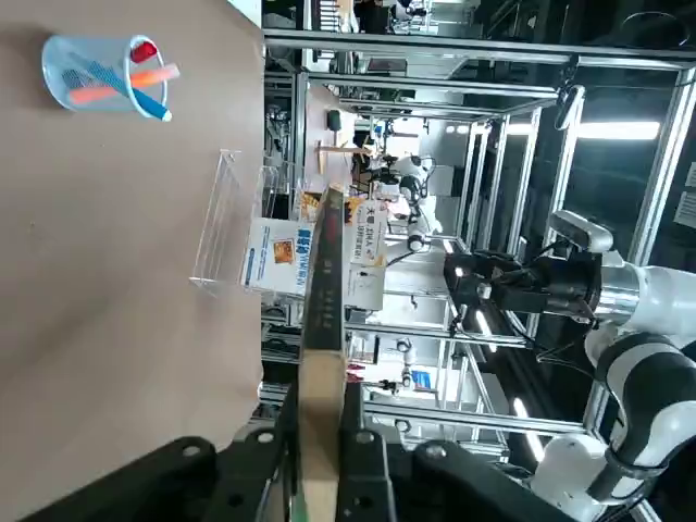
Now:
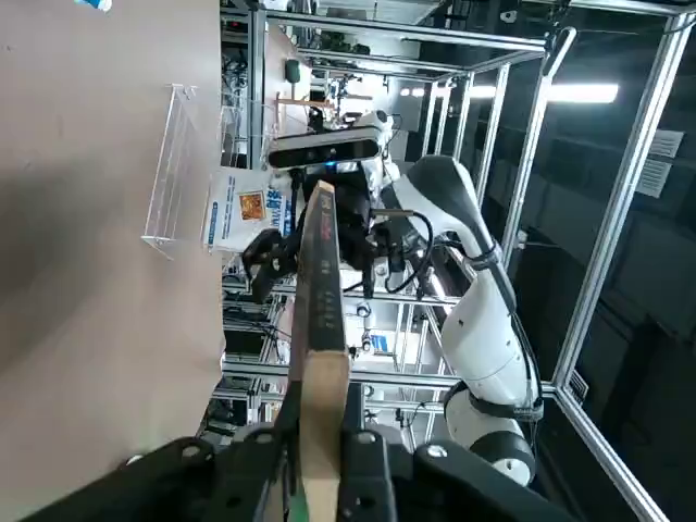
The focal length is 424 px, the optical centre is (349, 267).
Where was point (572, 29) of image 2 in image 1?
[580, 87]
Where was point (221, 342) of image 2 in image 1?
[258, 370]
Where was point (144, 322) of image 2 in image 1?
[188, 351]
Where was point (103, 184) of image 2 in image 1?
[160, 237]
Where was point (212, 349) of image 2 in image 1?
[249, 377]
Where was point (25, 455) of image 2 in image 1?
[91, 455]
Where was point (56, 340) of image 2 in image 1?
[118, 364]
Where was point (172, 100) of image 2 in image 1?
[220, 161]
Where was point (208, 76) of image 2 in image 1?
[250, 139]
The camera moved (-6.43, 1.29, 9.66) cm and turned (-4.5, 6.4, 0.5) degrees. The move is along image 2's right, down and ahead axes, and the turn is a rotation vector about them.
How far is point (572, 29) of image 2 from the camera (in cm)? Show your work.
Match in image 1: (580, 87)
Lens distortion: small
Without the rotation = (580, 87) rotated by (4.5, -6.4, -0.5) degrees = (527, 55)
Parallax in x = 527 - 572 = -45 px
Pixels from centre = 527 - 349 = 178 px
Depth = (focal length × move right - pixels from centre × move ahead) / parallax = (424 × (-6.43) - 178 × 9.66) / (-45) = (-2726.32 - 1719.48) / (-45) = -4445.8 / (-45) = 98.8 cm
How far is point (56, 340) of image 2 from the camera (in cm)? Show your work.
Match in image 1: (118, 364)
Lens distortion: small
Without the rotation = (118, 364) rotated by (4.5, -6.4, -0.5) degrees = (57, 337)
Parallax in y = 337 - 340 = -3 px, too small to triangulate
Estimated depth ≈ 52.1 cm
